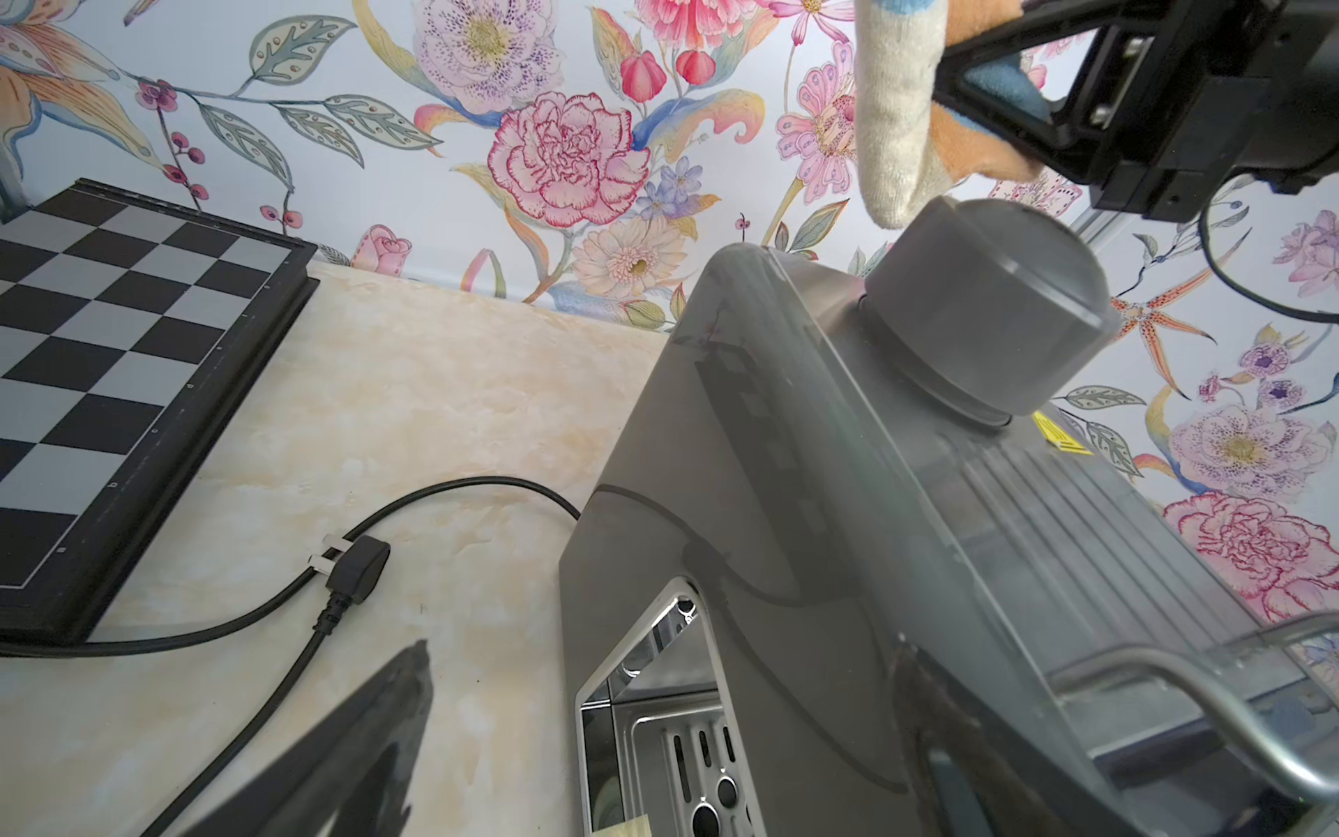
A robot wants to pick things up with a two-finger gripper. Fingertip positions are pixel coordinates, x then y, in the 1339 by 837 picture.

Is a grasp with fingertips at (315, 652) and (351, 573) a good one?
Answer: No

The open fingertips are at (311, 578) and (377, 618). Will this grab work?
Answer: Yes

